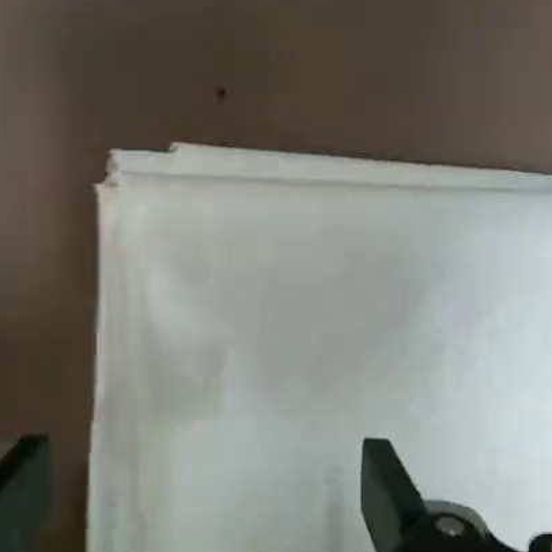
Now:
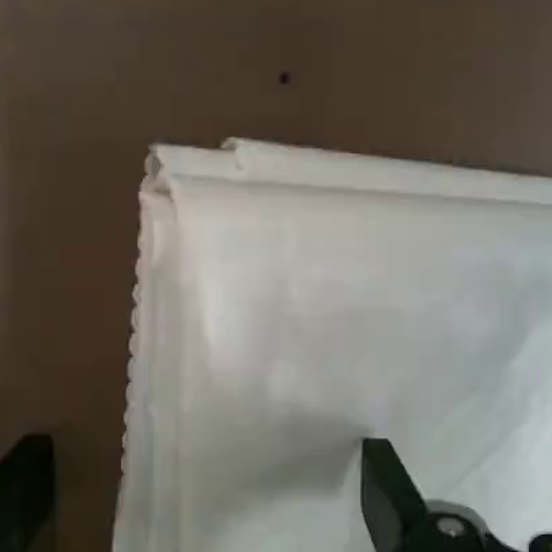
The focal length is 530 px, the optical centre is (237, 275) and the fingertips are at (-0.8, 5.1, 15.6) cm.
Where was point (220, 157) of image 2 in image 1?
[164, 157]
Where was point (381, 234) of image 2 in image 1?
[302, 217]
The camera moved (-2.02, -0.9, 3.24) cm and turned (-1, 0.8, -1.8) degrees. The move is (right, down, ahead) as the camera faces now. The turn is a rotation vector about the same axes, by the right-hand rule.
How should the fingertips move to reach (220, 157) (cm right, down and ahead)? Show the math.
Match in image 1: (164, 157)
Lens distortion: small
With the camera's turn undone = (164, 157) rotated by (1, -0.8, 1.8) degrees = (160, 145)
Shift in x = 160 - 220 = -60 px
Pixels from centre = 160 - 237 = -77 px
Depth = (focal length * move right - pixels from centre * move ahead) / shift = (530 * (-2.02) - (-77) * 3.24) / (-60) = (-1070.6 - (-249.48)) / (-60) = -821.12 / (-60) = 13.7 cm
Right of the camera = (x - centre x) * depth / focal length = (220 - 237) * 13.7 / 530 = -0.4 cm
Down from the camera = (y - centre y) * depth / focal length = (157 - 275) * 13.7 / 530 = -3.1 cm
Offset = (right, down, depth) - fingertips = (-0.4, -3.1, 13.7) - (-0.8, 5.1, 15.6) = (0.4, -8.2, -1.9) cm
Is that point where the fingertips would close? no
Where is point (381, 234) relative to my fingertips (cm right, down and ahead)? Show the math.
Match in image 1: (302, 217)
Lens distortion: small
With the camera's turn undone = (302, 217) rotated by (1, -0.8, 1.8) degrees = (297, 210)
Shift in x = 297 - 381 = -84 px
Pixels from centre = 297 - 237 = 60 px
Depth = (focal length * move right - pixels from centre * move ahead) / shift = (530 * (-2.02) - 60 * 3.24) / (-84) = (-1070.6 - 194.4) / (-84) = -1265 / (-84) = 15.1 cm
Right of the camera = (x - centre x) * depth / focal length = (381 - 237) * 15.1 / 530 = 4.1 cm
Down from the camera = (y - centre y) * depth / focal length = (234 - 275) * 15.1 / 530 = -1.2 cm
Offset = (right, down, depth) - fingertips = (4.1, -1.2, 15.1) - (-0.8, 5.1, 15.6) = (4.9, -6.3, -0.5) cm
Is that point where the fingertips would close? no
